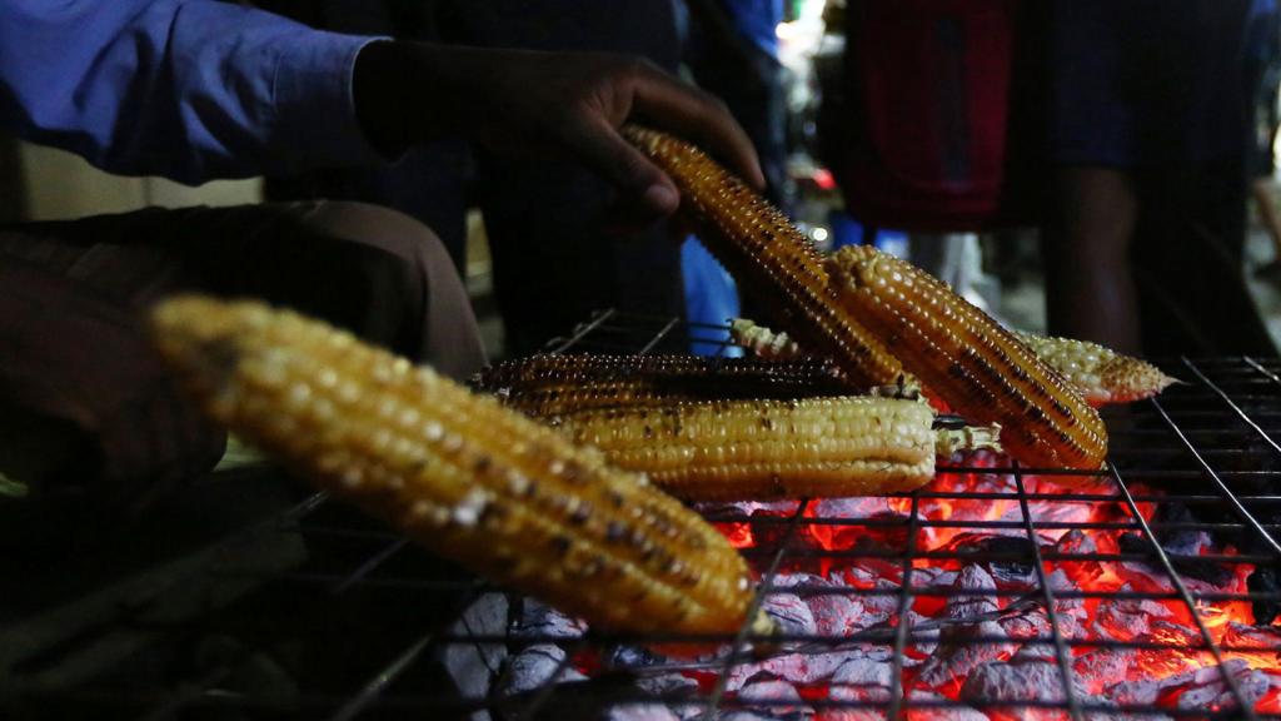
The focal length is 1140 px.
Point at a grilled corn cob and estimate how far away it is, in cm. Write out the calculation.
Pixel: (455, 472)
Endpoints: (153, 318), (742, 616)
Apparent size = √((742 - 153)² + (616 - 318)²) = 660 px
Actual size ≈ 18.0 cm
Depth = focal length · actual size / apparent size = 1140 · 18.0 / 660 = 31.1 cm
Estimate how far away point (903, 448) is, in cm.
42.4
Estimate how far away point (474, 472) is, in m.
0.31
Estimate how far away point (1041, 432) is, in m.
0.46
